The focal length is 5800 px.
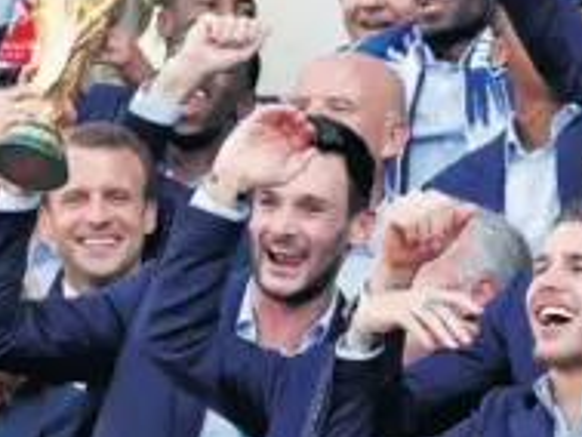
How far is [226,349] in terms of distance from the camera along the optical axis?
10.7 meters

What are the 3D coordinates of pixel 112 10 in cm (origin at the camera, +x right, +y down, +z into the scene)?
(-35, -41, 1146)

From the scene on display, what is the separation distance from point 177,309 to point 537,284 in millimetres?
771

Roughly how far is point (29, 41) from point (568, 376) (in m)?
3.09

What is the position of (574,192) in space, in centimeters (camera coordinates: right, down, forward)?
(56, -5, 1146)

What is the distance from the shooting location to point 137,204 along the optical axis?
37.4 ft

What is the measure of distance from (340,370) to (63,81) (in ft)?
4.04

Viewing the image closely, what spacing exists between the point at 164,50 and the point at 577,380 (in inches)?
109

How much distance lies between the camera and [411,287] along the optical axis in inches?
411

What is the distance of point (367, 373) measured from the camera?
1036 centimetres

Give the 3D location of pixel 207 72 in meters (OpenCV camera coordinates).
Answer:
(-0.16, -0.28, 11.23)

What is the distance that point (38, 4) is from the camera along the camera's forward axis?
11.6 m

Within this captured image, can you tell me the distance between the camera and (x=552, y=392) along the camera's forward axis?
10.4m

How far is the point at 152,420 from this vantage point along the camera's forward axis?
435 inches

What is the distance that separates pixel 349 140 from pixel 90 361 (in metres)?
0.66

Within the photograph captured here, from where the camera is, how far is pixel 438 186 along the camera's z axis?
1162 cm

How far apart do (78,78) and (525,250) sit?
108cm

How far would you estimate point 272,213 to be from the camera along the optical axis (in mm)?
10916

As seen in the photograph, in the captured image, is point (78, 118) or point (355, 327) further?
point (78, 118)
